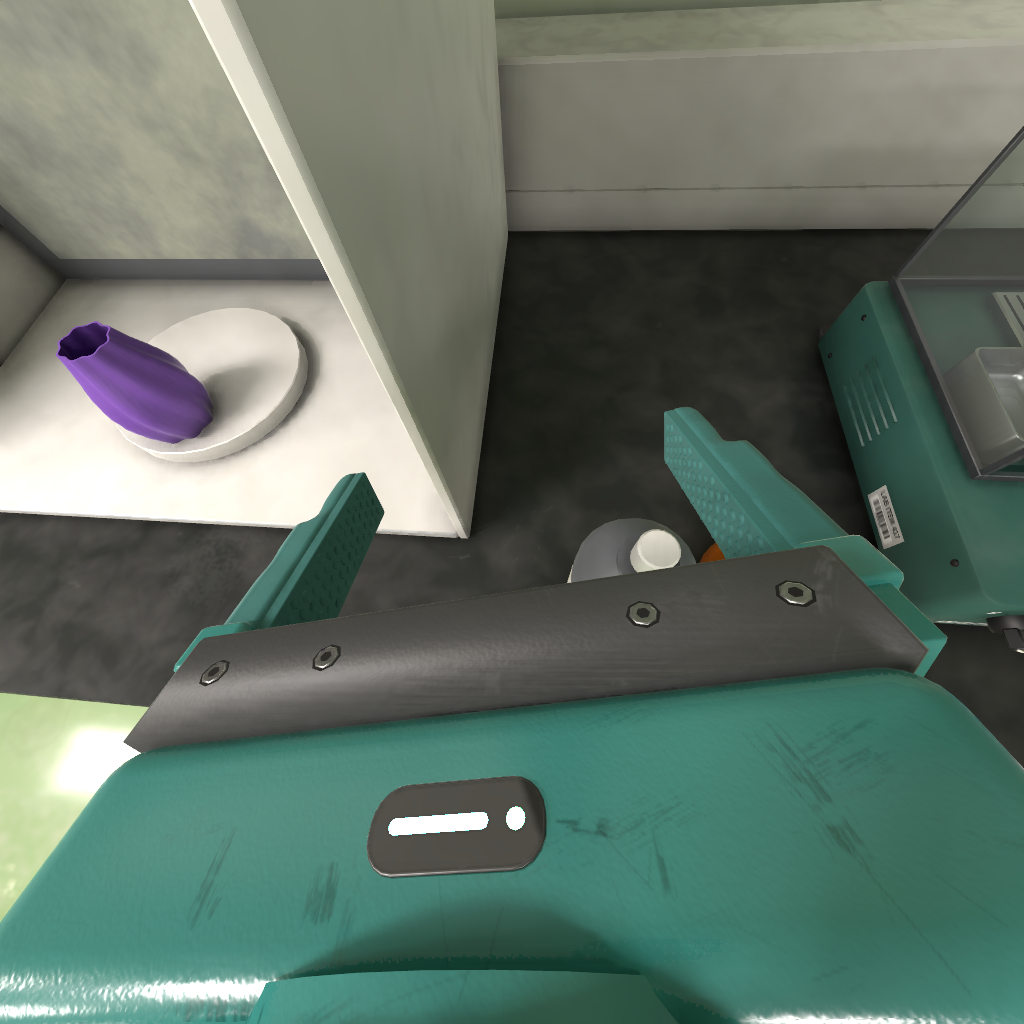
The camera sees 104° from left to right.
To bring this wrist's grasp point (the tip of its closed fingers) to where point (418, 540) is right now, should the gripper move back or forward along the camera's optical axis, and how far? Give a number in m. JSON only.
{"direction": "forward", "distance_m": 0.221}

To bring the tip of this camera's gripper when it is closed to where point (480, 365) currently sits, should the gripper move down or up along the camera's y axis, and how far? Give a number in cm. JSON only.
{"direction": "up", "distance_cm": 12.1}

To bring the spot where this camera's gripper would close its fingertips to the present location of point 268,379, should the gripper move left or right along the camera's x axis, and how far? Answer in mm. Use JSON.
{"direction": "left", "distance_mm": 256}

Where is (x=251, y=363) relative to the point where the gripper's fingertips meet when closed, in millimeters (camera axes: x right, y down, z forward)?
(-281, -143, 281)

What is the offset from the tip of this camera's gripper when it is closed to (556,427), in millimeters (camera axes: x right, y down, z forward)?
(46, -70, 263)

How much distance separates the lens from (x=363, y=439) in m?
0.409

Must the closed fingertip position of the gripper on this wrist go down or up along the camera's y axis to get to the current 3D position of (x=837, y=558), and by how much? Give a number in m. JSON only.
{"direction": "down", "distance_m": 0.024}

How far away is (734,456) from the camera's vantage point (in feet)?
0.348

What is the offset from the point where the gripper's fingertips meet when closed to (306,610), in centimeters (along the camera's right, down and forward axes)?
(-5.5, 4.4, -4.5)

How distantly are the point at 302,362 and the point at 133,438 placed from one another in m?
0.178

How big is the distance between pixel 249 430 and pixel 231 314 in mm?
175

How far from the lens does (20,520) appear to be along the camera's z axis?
404mm

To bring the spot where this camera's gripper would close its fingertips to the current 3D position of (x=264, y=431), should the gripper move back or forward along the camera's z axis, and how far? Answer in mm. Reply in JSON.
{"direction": "forward", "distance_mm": 259}

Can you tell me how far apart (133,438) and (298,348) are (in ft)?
0.599

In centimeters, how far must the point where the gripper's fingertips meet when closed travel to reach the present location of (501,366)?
33.4

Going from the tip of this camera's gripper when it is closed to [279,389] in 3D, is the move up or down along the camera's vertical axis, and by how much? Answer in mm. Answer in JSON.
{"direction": "up", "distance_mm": 109}

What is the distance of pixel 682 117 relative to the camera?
42.2 cm

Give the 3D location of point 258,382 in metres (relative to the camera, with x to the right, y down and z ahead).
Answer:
(-0.266, -0.136, 0.421)

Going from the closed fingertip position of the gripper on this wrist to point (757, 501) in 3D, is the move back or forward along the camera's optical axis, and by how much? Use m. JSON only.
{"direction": "back", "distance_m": 0.061}

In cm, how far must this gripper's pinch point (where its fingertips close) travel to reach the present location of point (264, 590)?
8.9
